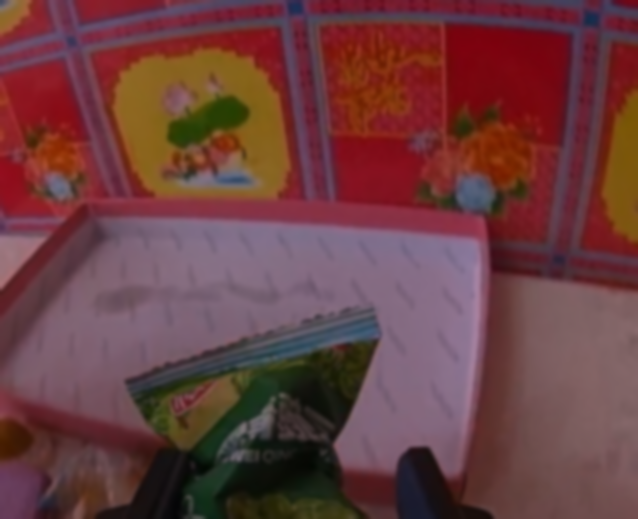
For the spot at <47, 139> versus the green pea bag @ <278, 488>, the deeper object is the spot at <47, 139>.
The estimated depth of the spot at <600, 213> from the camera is 283mm.
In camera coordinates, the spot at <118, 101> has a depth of 325mm.
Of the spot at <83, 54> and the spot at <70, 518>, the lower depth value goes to the spot at <70, 518>.
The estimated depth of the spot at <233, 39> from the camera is 285mm.
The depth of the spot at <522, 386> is 250mm.
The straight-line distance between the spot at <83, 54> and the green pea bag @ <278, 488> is 307mm.
